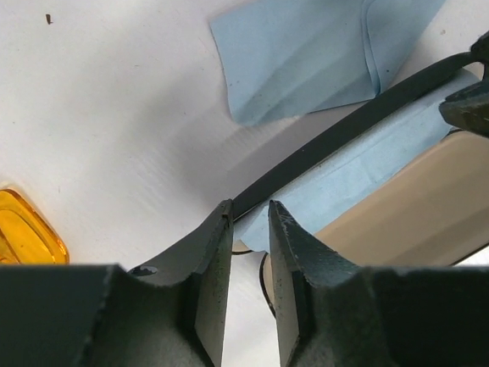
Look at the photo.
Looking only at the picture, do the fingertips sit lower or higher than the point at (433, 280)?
higher

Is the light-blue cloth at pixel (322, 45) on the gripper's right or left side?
right

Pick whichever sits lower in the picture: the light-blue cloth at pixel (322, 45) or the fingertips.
the fingertips

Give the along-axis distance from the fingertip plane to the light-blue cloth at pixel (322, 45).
about 8.6 centimeters

